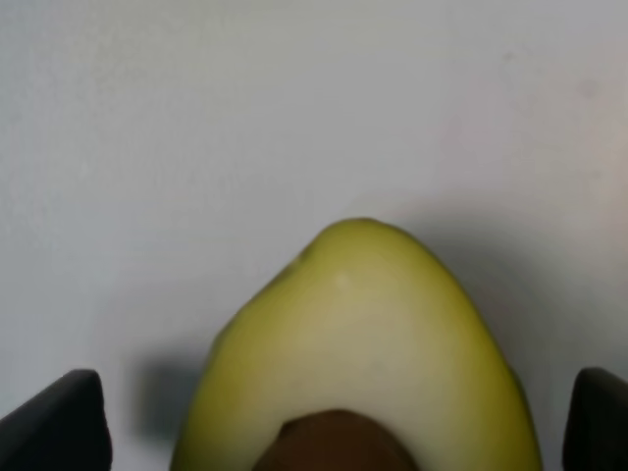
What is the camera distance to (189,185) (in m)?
0.119

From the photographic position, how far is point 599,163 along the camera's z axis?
125mm

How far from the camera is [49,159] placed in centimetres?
11.6

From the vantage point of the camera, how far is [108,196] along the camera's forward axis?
11.8 cm

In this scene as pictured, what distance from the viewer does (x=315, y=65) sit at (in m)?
0.117

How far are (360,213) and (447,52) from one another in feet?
0.119

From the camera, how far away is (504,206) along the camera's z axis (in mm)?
125

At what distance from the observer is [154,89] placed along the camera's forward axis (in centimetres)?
11.6

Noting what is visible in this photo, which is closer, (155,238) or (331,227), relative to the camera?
(331,227)

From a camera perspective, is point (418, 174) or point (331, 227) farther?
point (418, 174)

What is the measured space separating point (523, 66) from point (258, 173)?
0.058 metres

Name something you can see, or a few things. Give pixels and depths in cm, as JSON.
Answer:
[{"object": "avocado", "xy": [362, 323], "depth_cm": 9.5}]

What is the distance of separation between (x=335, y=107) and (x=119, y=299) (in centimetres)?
5.9

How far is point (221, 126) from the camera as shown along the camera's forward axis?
4.63 inches

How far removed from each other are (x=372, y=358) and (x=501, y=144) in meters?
0.056

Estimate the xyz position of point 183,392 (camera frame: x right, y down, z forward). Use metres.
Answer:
(-0.028, 0.033, 0.127)

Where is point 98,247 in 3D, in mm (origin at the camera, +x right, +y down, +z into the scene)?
(-43, 2, 120)
